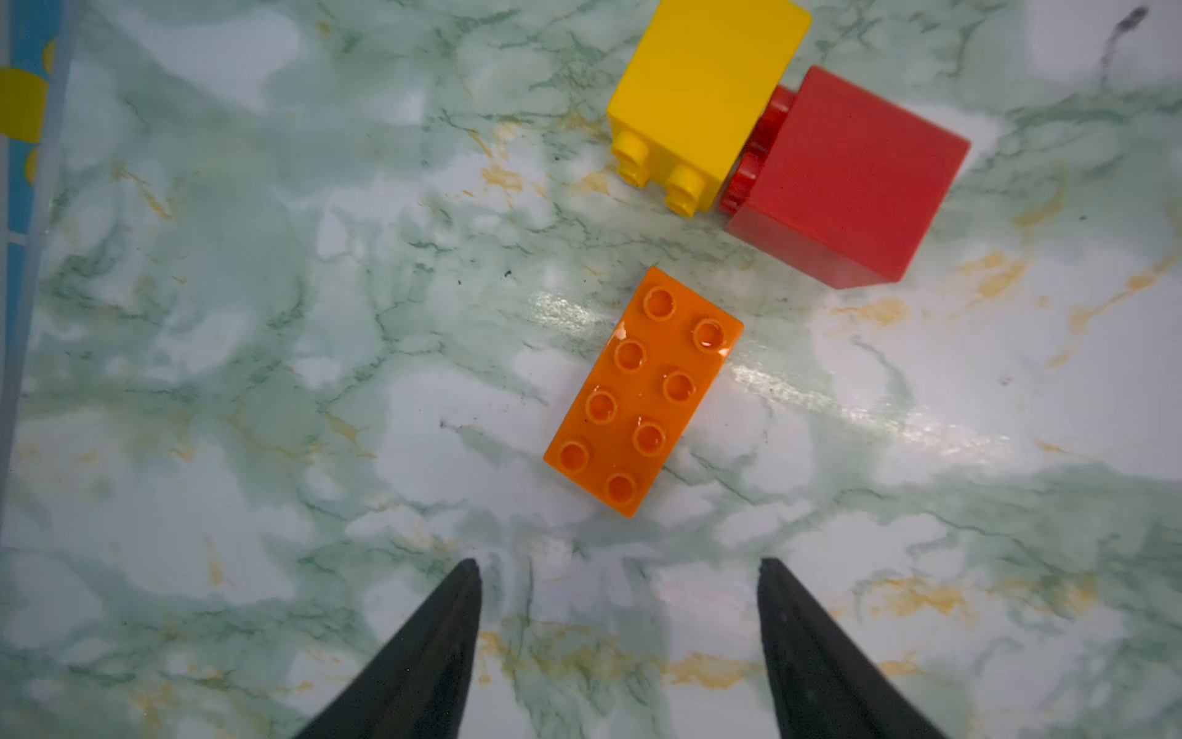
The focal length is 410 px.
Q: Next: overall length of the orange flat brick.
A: I'd put the orange flat brick at 2.5 in.
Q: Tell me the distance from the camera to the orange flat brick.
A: 4.9 in or so.
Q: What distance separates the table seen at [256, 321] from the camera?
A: It's about 5.6 in away.
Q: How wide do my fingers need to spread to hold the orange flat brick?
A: Maybe 1.3 in.
